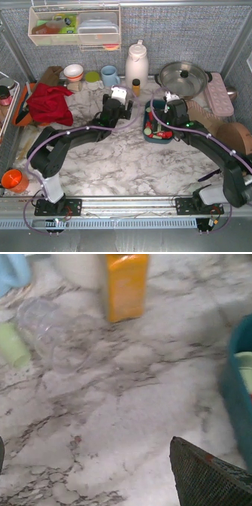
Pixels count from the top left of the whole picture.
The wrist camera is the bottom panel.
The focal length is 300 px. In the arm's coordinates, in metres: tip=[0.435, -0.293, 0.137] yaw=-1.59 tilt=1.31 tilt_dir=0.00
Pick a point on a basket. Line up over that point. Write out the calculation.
Basket: pixel (241, 389)
Going straight down, the gripper lands at: (90, 486)
Gap right in the image: about 0.120 m
Gap up in the image: about 0.060 m
Image right, in the arm's axes = (cos(yaw), sin(yaw)) = (cos(-1.59), sin(-1.59)) = (-0.019, -1.000)
Image up, in the arm's axes = (-sin(yaw), cos(yaw)) = (1.000, -0.019)
Move = gap right * image right + gap up * image up = 0.120 * (-0.019, -1.000) + 0.060 * (1.000, -0.019) = (0.058, -0.121) m
Goal = tip + move = (0.435, -0.293) + (0.058, -0.121) = (0.493, -0.414) m
Length of the move = sqrt(0.058^2 + (-0.121)^2) = 0.134 m
Lined up before moving (within 0.02 m)? 0.134 >= 0.02, so no
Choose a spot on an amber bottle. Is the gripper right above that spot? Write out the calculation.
Amber bottle: pixel (126, 272)
Going straight down, the gripper lands at: (90, 486)
Gap right in the image: about 0.038 m
Gap up in the image: about 0.180 m
Image right, in the arm's axes = (cos(yaw), sin(yaw)) = (cos(-1.59), sin(-1.59)) = (-0.019, -1.000)
Image up, in the arm's axes = (-sin(yaw), cos(yaw)) = (1.000, -0.019)
Move = gap right * image right + gap up * image up = 0.038 * (-0.019, -1.000) + 0.180 * (1.000, -0.019) = (0.179, -0.041) m
Goal = tip + move = (0.435, -0.293) + (0.179, -0.041) = (0.614, -0.334) m
Length of the move = sqrt(0.179^2 + (-0.041)^2) = 0.184 m
Lined up (within 0.02 m)? 0.184 >= 0.02, so no
